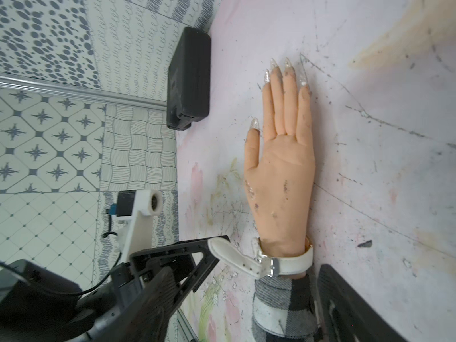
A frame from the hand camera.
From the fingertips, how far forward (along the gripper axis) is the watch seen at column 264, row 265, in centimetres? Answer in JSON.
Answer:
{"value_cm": 5.1}
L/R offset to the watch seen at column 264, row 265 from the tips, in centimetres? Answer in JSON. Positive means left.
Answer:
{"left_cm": -1.7}
